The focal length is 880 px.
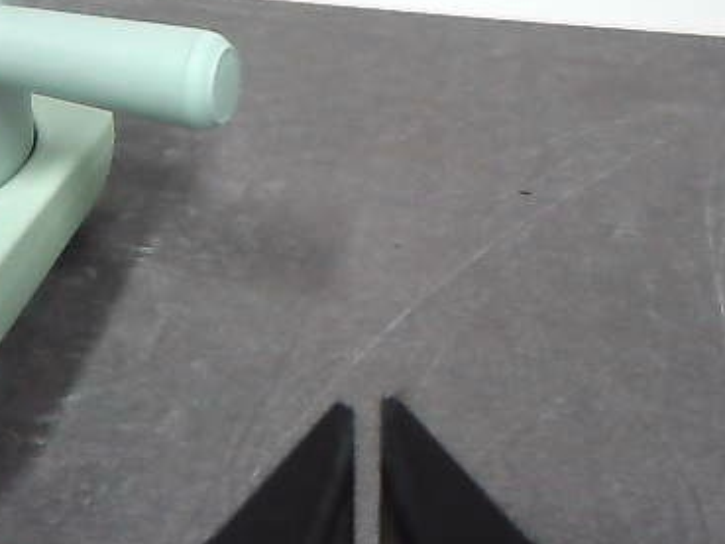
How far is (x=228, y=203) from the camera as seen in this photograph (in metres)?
0.43

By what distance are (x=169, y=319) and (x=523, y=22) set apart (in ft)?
1.51

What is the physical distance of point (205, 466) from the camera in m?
0.29

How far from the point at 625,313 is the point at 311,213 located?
15.3 cm

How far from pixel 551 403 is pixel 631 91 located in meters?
0.33

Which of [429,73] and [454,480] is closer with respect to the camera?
[454,480]

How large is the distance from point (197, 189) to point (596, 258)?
196 millimetres

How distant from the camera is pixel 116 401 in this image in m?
0.31

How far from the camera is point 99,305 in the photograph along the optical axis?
356 mm

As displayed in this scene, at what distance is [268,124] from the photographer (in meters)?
0.51

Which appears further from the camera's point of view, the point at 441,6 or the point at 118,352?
the point at 441,6

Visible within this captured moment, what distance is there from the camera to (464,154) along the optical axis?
1.622ft

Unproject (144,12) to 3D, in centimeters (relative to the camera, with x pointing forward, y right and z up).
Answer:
(65.3, -16.3, 19.4)

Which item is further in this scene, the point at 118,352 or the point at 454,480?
the point at 118,352

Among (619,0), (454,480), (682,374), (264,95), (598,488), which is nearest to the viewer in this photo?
(454,480)

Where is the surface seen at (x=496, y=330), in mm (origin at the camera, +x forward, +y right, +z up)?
(360, 54, -24)

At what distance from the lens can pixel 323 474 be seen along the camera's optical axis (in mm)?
99

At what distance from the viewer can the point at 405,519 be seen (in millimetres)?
94

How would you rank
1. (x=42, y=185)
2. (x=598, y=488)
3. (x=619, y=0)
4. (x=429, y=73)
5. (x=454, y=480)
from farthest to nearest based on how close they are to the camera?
(x=619, y=0) > (x=429, y=73) > (x=42, y=185) > (x=598, y=488) > (x=454, y=480)

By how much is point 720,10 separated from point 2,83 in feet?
1.93

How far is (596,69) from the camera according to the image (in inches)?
24.55

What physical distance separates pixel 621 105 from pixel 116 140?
1.041 feet

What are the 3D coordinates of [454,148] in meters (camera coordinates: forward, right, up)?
(0.498, 0.052, 0.070)
